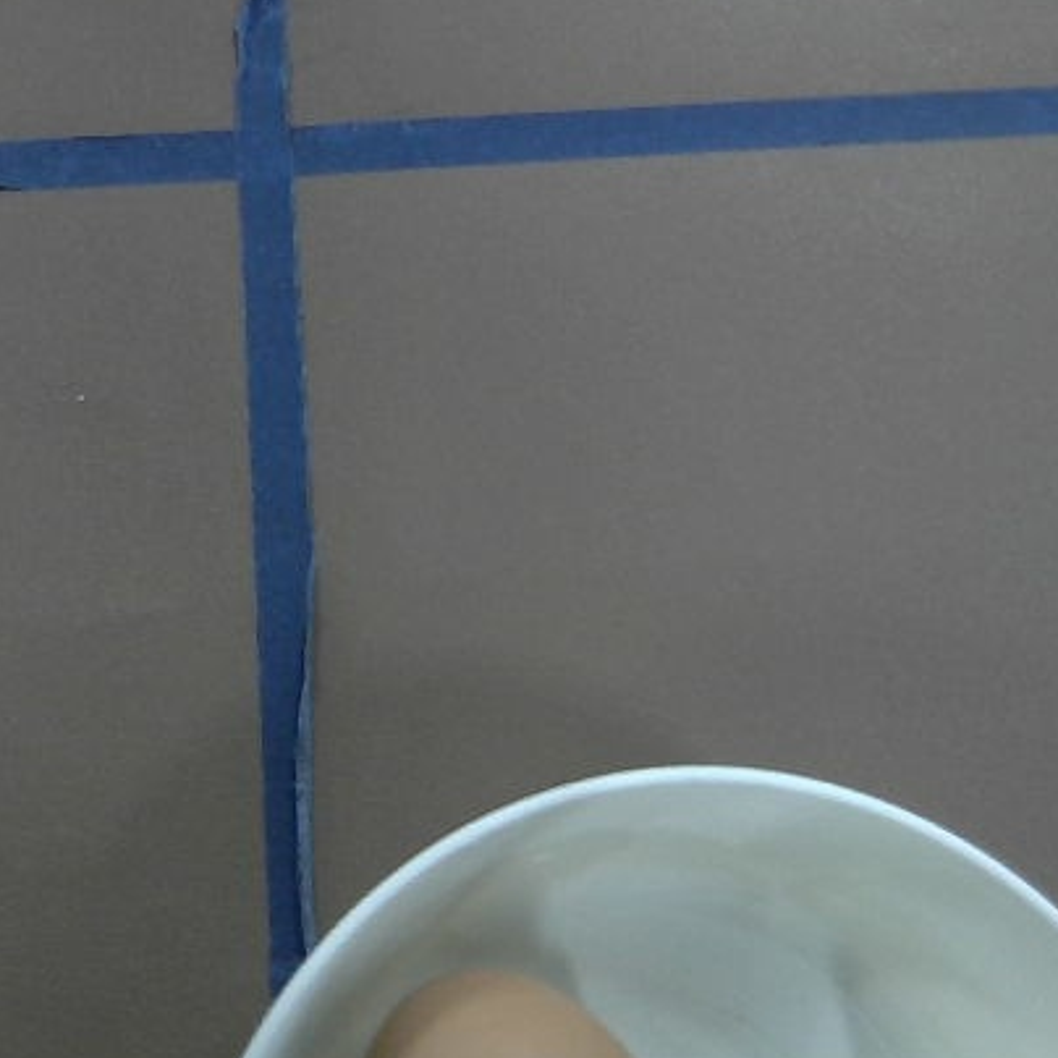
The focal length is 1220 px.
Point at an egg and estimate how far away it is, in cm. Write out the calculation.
Location: (483, 1043)
Endpoints: (373, 1043), (619, 1043)
Size in the image = 619 - 373 = 246 px
Actual size ≈ 3.4 cm
Depth = focal length * actual size / size in the image = 1220 * 3.4 / 246 = 16.9 cm
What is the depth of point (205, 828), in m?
0.187
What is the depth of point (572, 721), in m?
0.194
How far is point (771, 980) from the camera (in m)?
0.183
